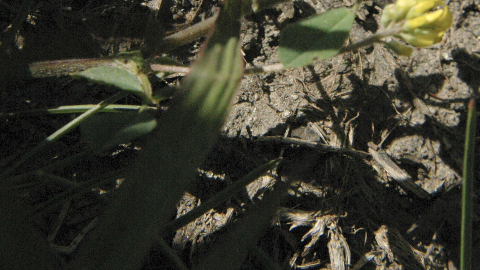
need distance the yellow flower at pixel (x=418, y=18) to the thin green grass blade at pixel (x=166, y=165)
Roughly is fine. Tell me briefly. Approximately 39 mm.
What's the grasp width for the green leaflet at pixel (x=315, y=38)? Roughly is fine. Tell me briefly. Something like 6 mm.
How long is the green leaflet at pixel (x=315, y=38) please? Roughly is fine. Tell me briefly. 12 mm or so.
